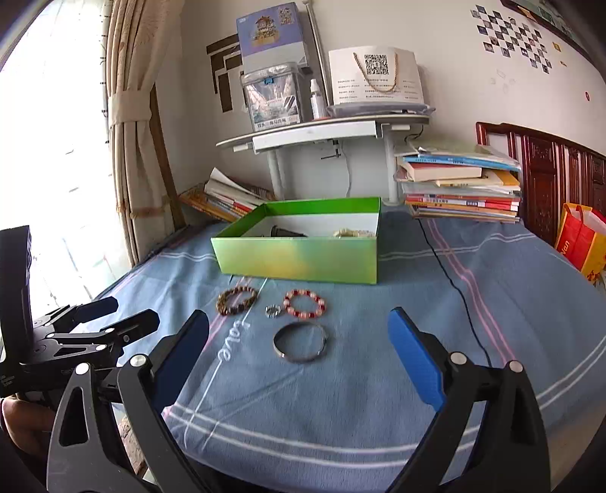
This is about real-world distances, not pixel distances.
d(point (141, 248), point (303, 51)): 708 mm
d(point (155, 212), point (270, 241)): 426 mm
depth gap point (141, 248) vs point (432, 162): 120 mm
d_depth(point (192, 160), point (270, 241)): 390 mm
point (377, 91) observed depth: 467 mm
